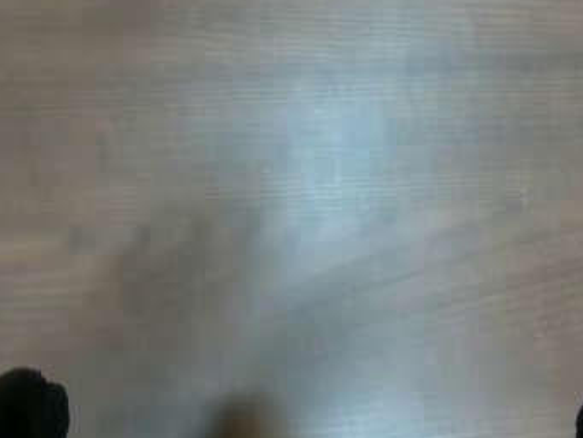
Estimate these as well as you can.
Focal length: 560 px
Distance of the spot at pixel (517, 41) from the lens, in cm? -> 32.9 cm
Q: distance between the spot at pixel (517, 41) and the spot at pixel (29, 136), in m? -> 0.290 m
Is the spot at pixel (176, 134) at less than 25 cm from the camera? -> no
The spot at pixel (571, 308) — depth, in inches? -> 13.2 in
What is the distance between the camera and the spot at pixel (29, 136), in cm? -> 31.5 cm
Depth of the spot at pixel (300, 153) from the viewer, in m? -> 0.323 m
